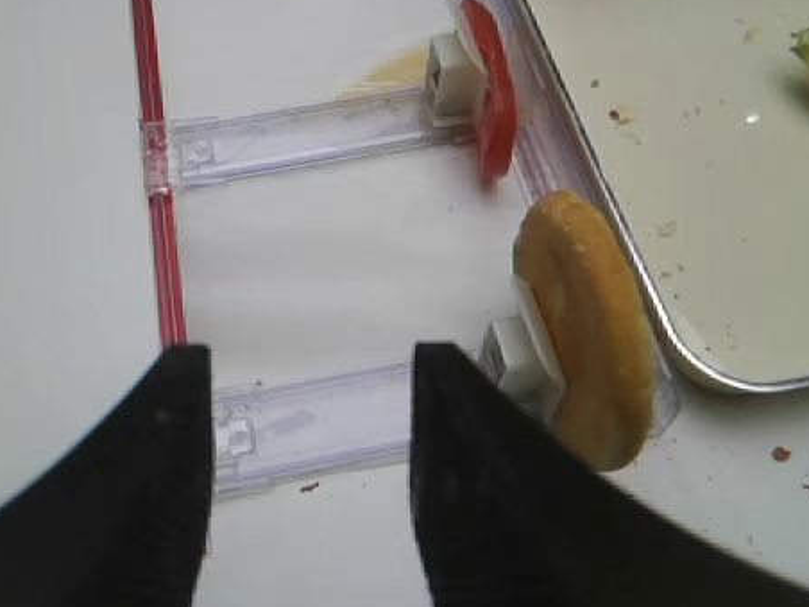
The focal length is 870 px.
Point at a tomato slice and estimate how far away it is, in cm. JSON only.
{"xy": [496, 115], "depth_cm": 35.2}
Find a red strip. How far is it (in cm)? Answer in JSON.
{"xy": [163, 222], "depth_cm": 38.7}
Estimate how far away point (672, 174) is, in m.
0.385
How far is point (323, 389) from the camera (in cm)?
34.2
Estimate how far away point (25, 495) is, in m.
0.080
